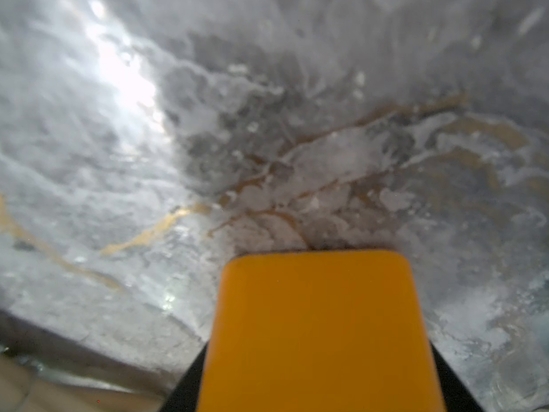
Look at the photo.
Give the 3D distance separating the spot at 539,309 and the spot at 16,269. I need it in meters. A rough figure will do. 0.16 meters
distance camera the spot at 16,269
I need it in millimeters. 78 millimeters
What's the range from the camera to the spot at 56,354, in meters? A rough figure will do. 0.11 meters
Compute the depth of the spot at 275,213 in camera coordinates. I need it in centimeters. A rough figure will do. 6 centimeters
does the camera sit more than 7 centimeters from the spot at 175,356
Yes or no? yes
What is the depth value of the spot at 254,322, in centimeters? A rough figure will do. 7 centimeters
